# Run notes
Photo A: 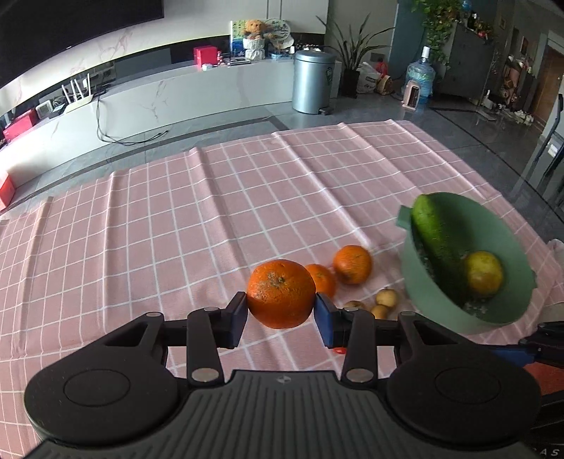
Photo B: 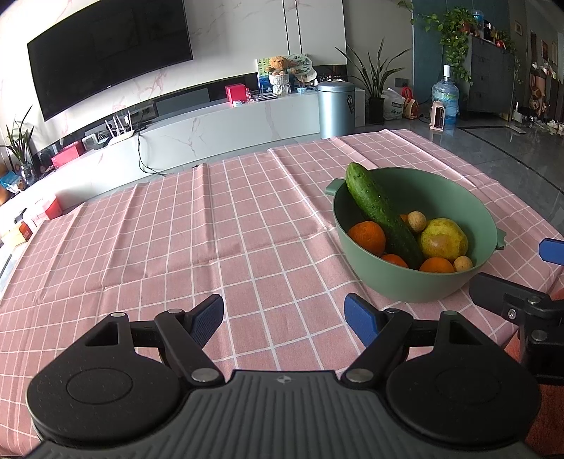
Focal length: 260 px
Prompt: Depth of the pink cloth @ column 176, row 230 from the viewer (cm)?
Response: 41 cm

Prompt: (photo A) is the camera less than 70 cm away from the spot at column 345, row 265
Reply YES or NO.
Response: YES

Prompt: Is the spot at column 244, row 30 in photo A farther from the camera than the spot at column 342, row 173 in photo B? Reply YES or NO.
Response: YES

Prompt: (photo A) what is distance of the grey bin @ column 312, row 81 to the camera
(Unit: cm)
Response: 137 cm

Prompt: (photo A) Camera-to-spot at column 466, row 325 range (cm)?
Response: 20 cm

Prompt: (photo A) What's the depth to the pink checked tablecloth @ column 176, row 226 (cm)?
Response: 35 cm

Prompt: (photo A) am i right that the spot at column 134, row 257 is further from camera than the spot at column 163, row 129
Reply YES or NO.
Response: NO

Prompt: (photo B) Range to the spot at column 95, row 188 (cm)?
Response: 149 cm

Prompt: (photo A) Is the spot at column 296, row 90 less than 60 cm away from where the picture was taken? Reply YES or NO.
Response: NO

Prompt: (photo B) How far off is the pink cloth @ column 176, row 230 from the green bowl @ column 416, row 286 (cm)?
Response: 36 cm

